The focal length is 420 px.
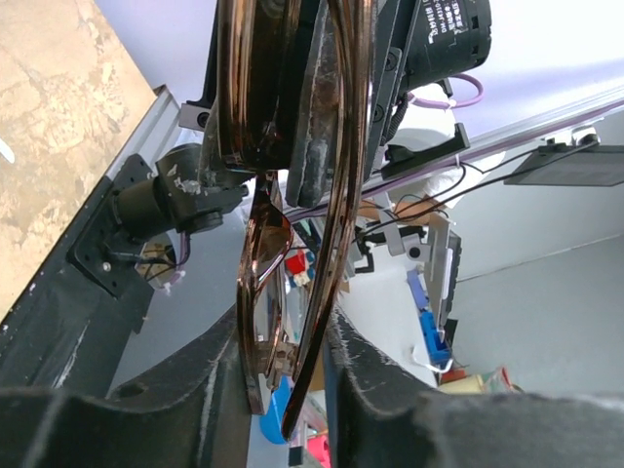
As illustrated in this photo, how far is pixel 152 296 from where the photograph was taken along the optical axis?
493 mm

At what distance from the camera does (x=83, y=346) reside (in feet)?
1.238

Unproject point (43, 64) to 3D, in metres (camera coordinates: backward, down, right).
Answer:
(-0.449, -0.183, -0.290)

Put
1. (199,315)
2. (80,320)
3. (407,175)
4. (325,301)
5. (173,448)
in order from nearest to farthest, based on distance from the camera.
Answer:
1. (173,448)
2. (325,301)
3. (80,320)
4. (199,315)
5. (407,175)

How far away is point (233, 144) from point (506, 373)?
9.036ft

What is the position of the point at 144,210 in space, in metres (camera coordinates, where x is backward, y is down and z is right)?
(-0.458, -0.026, -0.184)

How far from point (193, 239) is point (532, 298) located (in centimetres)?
277.5

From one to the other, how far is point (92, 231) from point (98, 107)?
0.183 metres

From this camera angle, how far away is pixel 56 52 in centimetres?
47.5

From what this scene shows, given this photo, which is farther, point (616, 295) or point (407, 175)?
point (616, 295)

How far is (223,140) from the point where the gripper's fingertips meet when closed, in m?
0.079

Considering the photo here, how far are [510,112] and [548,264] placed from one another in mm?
2626

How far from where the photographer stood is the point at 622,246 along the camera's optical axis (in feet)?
9.237

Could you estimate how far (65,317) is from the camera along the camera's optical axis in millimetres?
374

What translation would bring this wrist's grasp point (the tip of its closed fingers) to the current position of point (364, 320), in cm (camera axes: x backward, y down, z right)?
(-264.6, 55.1, 35.5)

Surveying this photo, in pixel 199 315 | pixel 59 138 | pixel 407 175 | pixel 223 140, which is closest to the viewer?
pixel 223 140

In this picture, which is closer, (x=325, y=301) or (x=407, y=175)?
(x=325, y=301)

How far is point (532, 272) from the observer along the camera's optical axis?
293.3cm

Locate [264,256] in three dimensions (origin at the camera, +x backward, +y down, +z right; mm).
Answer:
(-106, 6, -12)

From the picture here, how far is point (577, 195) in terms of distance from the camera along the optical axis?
8.649 feet

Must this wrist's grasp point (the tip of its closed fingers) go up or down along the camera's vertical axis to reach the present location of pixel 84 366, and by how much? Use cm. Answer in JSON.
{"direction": "down", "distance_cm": 9.3}

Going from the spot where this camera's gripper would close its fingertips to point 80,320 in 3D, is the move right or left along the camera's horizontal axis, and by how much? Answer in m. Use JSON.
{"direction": "left", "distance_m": 0.208}

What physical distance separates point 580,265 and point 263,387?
3.284 meters

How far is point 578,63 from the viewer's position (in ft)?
2.148

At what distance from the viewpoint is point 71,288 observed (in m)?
0.390

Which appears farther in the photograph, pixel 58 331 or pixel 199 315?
pixel 199 315

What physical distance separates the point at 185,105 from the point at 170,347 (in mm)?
394
